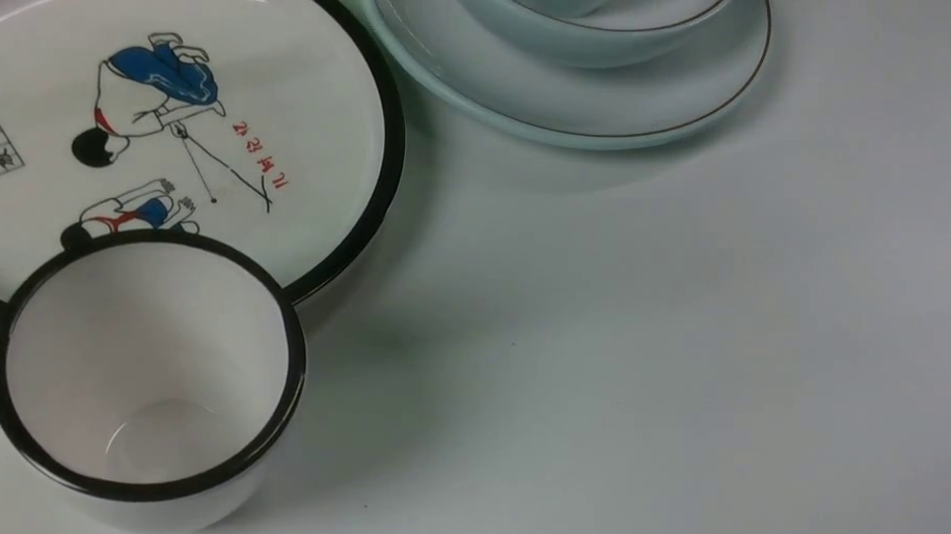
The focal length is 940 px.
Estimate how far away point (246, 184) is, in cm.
34.7
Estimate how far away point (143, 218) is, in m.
0.335
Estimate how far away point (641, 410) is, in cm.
33.2
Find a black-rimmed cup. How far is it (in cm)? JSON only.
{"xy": [147, 353], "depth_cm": 27.9}
